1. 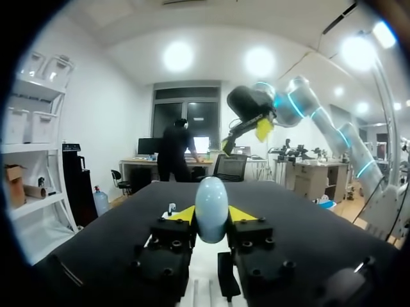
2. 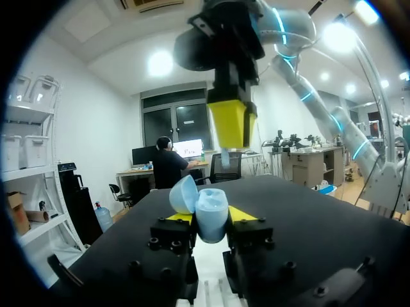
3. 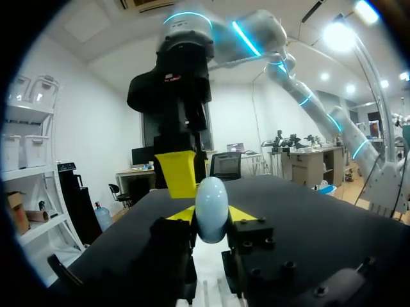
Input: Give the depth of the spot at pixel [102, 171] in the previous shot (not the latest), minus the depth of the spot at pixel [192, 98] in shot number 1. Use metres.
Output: -1.23m
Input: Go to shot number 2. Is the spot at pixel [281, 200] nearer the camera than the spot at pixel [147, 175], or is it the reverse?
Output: the spot at pixel [281, 200]
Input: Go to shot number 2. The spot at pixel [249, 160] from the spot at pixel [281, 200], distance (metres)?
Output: 2.37m
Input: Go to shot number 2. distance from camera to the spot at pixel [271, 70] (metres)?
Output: 2.25m
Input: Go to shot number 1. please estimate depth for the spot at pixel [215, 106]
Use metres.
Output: 2.84m
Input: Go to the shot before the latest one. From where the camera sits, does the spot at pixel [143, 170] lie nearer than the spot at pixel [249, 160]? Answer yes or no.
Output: yes
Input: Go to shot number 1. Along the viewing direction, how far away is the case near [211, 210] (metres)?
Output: 0.09m
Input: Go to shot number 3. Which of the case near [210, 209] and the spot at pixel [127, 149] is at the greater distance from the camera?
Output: the spot at pixel [127, 149]
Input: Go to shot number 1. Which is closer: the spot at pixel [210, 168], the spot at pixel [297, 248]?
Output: the spot at pixel [297, 248]
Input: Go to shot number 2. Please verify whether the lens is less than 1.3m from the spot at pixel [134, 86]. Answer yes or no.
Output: no
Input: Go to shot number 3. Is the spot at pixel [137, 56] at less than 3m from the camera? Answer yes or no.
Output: yes
